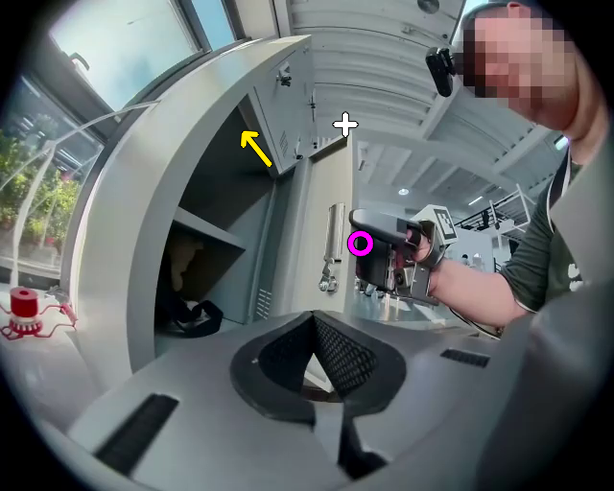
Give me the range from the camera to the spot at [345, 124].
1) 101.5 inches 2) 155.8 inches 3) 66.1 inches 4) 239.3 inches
3
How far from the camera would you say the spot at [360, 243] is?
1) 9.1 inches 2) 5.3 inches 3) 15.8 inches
1
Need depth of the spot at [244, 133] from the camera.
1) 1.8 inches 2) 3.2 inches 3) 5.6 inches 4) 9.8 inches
4
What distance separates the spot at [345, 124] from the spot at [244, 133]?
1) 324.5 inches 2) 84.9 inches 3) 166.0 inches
2
